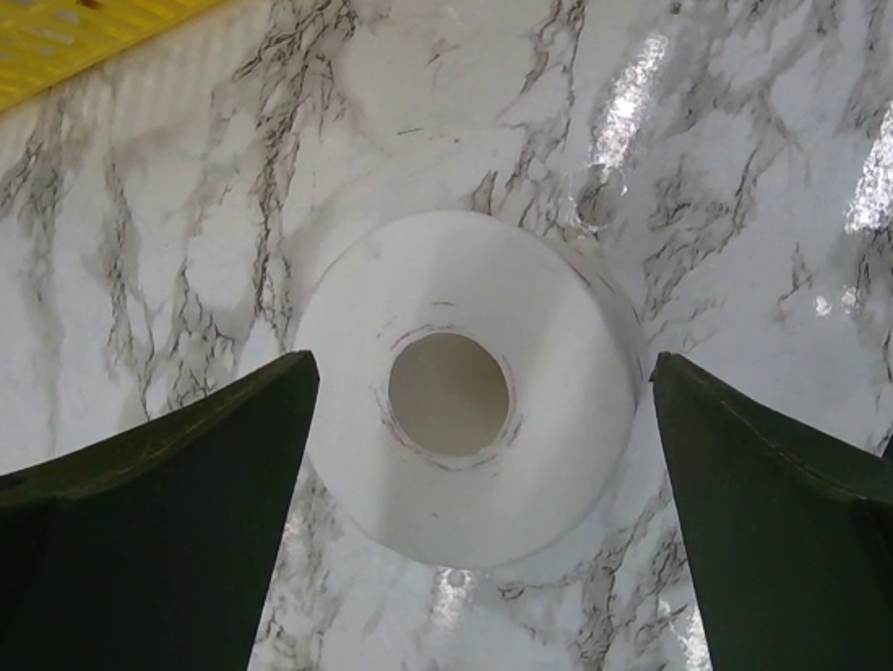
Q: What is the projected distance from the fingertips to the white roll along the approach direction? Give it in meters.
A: 0.031 m in the pointing direction.
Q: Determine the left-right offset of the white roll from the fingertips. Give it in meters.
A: About 0.002 m to the left.
